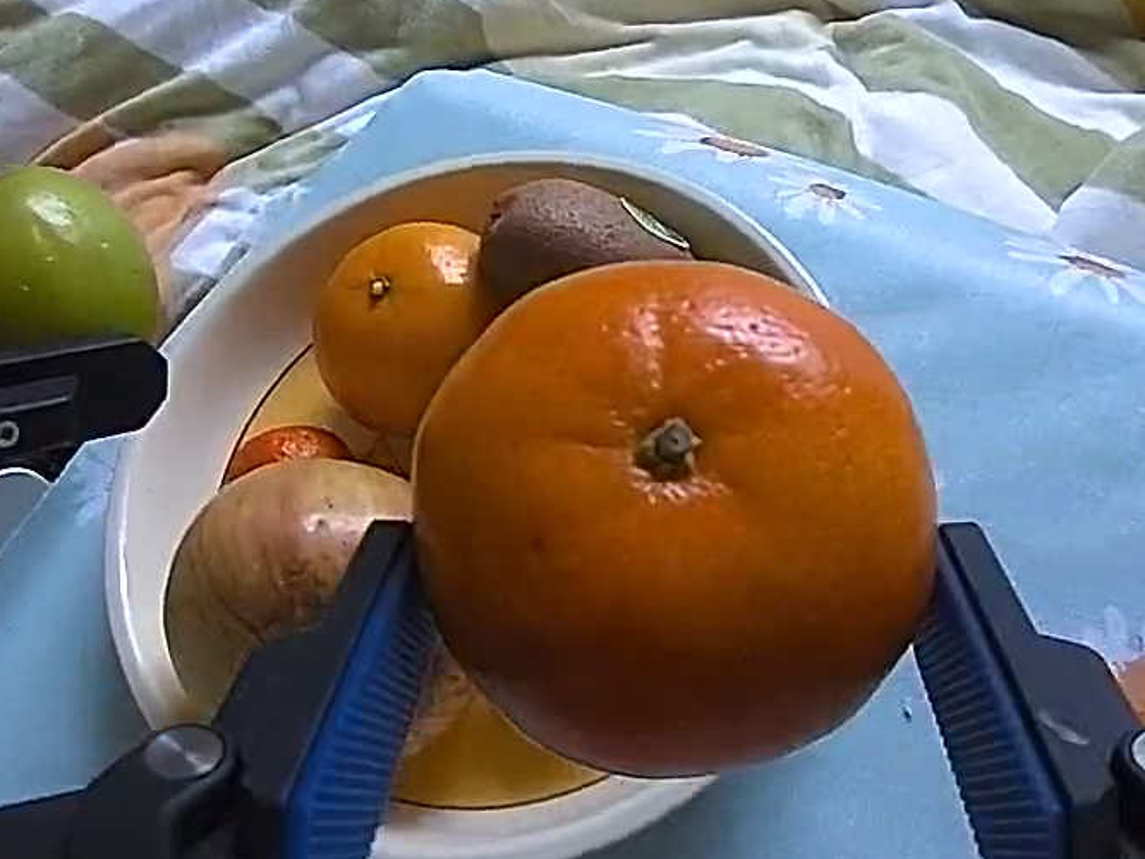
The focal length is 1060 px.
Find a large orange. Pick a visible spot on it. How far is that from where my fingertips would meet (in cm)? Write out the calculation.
Where the fingertips would meet: at (676, 575), depth ~ 12.9 cm
Large orange: at (678, 507), depth ~ 9.5 cm
Ahead = object depth - fingertip depth = 9.5 - 12.9 = -3.4 cm
Right of the fingertips ~ 0.0 cm
Down from the fingertips ~ -1.6 cm
Straight-line distance = sqrt(ahead**2 + right**2 + down**2) = sqrt((-3.4)**2 + 0.0**2 + (-1.6)**2) = 3.8 cm
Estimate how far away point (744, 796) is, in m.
0.224
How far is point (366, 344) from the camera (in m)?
0.256
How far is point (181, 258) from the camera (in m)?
0.619
